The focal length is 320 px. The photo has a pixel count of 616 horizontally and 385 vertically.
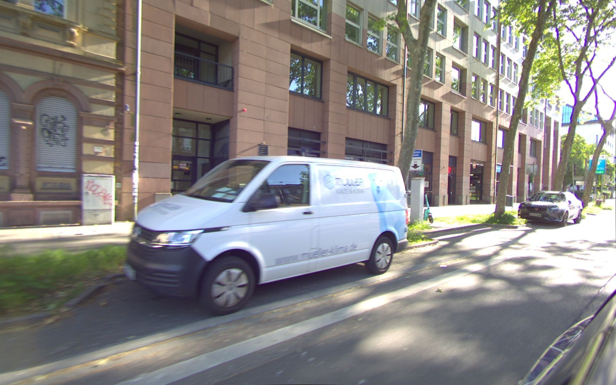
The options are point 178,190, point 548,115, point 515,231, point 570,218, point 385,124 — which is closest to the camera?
point 178,190

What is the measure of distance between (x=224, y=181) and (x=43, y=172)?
7.93 meters

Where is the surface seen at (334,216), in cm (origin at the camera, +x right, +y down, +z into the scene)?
(47, 40, 481)

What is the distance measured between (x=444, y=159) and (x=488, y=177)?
29.3 ft

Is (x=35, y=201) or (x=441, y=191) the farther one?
(x=441, y=191)

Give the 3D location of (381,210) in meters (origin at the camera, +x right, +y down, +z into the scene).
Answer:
(1.35, 0.36, 5.57)

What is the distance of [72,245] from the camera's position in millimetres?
6539

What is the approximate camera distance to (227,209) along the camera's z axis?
375 centimetres

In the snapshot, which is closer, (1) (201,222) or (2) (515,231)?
(1) (201,222)

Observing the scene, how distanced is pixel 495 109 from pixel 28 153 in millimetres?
32364

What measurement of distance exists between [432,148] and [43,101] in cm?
2161

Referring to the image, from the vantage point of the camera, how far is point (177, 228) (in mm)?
3529

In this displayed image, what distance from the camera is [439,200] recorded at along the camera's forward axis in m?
24.1

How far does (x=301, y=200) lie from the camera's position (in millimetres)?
4447

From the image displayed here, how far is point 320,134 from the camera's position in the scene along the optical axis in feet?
53.2

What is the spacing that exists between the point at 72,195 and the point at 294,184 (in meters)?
8.13

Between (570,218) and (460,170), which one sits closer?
(570,218)

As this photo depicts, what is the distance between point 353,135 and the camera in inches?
691

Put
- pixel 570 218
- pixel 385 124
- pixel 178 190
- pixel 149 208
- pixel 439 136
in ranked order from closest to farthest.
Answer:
pixel 149 208
pixel 178 190
pixel 570 218
pixel 385 124
pixel 439 136

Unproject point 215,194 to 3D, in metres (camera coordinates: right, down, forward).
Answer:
(-1.10, 0.07, 3.97)

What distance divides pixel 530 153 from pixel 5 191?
42.6 m

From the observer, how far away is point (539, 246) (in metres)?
8.71

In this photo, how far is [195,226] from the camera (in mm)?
3504
